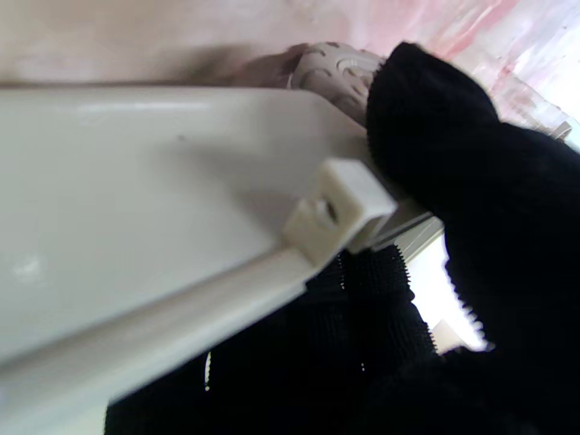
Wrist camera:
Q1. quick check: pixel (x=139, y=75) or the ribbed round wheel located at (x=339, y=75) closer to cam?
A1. The closer one is pixel (x=139, y=75).

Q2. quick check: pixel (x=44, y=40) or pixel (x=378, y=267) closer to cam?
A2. The closer one is pixel (x=44, y=40).

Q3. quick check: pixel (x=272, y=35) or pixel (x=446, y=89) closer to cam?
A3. The closer one is pixel (x=446, y=89).

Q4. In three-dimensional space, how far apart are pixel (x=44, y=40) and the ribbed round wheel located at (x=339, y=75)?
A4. They're about 8.0 centimetres apart.

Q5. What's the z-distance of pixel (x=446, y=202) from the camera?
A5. Roughly 6.6 centimetres.

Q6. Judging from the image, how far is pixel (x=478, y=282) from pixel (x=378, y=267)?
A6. approx 4.1 centimetres

